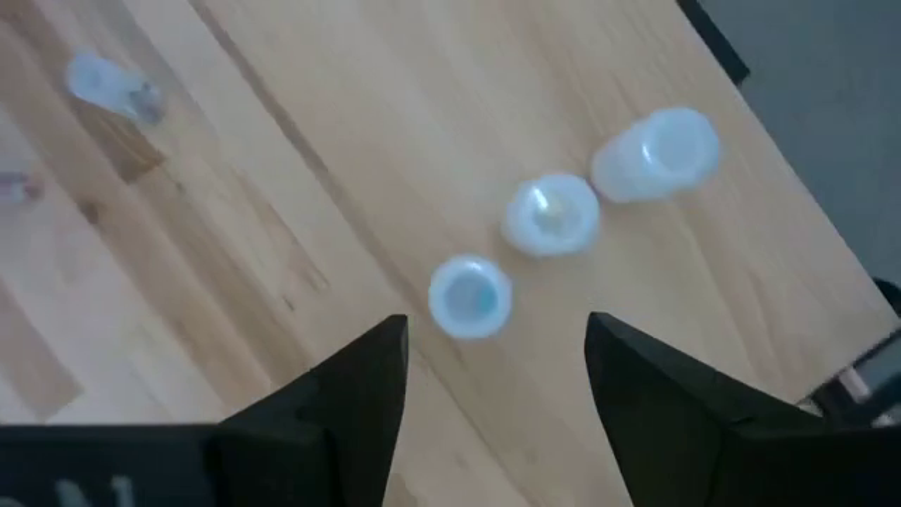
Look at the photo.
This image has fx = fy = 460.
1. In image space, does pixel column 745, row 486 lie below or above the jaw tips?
Below
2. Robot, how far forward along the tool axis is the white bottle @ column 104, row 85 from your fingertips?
24 centimetres
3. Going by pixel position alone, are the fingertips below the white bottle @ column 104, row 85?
Yes
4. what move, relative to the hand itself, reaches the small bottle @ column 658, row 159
Right: 7 centimetres, then up: 3 centimetres, then forward: 9 centimetres
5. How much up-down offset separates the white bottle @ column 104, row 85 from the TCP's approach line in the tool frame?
Up: 6 centimetres
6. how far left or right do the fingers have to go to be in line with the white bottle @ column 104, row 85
Left: 26 centimetres
